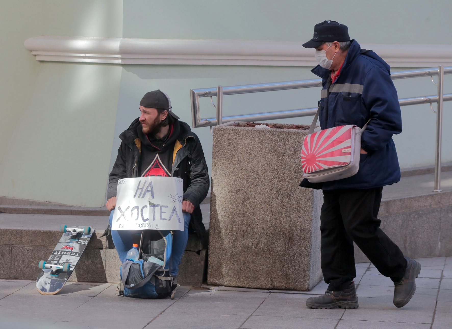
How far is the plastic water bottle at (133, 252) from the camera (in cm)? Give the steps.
Edge pixels: (133, 243), (133, 261)
Actual size ~ 12.4 cm
Apparent size = 261 - 243 = 18 px
Focal length ~ 1180 px
Distance from the camera = focal length * actual size / apparent size = 1180 * 12.4 / 18 = 812.9 cm
